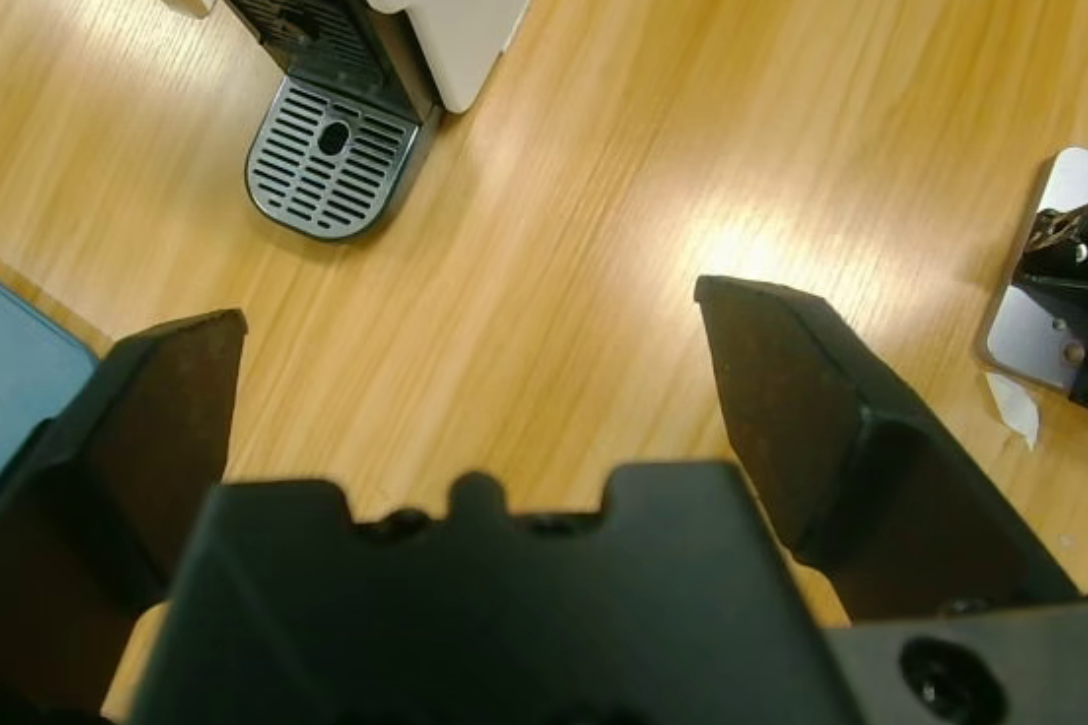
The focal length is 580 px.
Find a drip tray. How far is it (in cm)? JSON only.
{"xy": [328, 160], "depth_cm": 30.7}
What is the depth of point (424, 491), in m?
0.305
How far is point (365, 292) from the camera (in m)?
0.322
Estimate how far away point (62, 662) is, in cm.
7.1
